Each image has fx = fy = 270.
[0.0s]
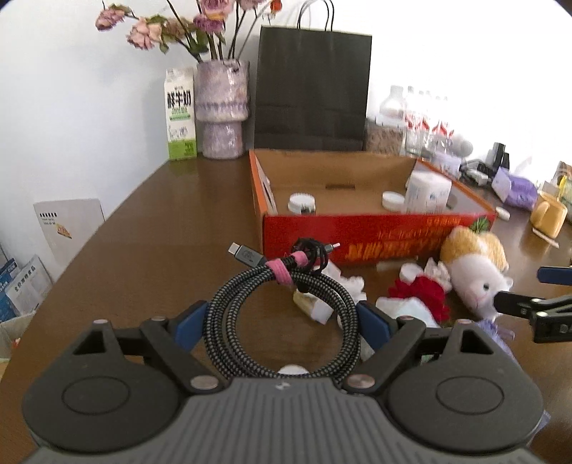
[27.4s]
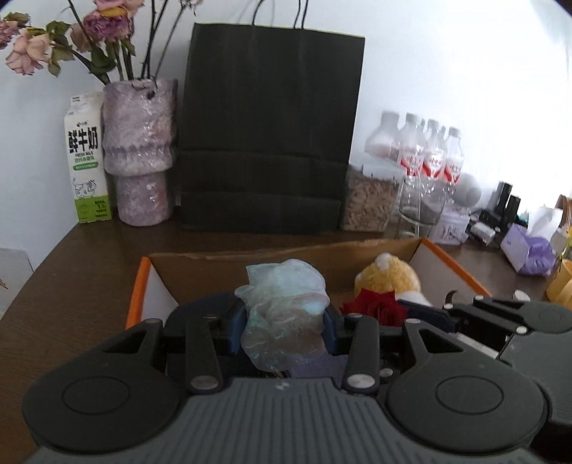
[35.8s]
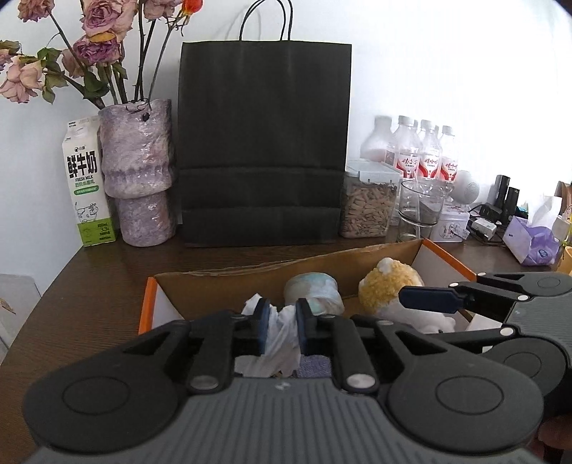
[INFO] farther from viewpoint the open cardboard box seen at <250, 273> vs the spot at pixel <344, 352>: the open cardboard box seen at <250, 273>
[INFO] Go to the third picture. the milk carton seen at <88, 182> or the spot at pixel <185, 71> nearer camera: the spot at pixel <185, 71>
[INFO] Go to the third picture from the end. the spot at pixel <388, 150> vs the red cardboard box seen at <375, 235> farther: the spot at pixel <388, 150>
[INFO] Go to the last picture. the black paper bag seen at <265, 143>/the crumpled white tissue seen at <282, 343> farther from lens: the black paper bag
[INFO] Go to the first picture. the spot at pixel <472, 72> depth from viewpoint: 54.0 cm
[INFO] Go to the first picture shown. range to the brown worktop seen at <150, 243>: 31.7 cm
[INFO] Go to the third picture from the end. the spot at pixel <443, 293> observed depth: 20.7 cm
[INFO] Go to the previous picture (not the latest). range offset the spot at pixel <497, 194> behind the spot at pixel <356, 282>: 33.1 cm
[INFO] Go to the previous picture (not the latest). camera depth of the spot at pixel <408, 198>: 46.2 cm
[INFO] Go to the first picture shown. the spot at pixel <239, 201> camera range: 42.2 cm
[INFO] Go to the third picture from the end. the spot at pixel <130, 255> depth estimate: 29.4 cm
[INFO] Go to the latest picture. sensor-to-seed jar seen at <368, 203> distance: 43.7 cm
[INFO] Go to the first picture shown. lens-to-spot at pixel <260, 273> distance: 15.4 cm
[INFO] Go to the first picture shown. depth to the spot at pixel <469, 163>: 67.4 cm
